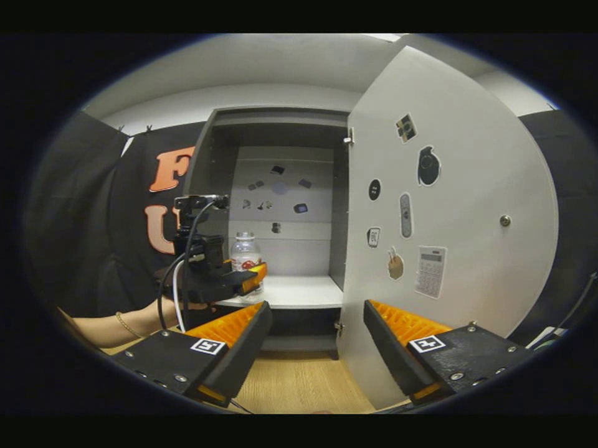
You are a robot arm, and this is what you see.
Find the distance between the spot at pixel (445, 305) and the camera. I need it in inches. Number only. 4.9
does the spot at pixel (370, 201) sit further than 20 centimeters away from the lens yes
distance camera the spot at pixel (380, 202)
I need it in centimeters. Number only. 28.7
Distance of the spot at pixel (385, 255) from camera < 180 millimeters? no
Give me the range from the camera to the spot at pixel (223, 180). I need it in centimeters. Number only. 63.9
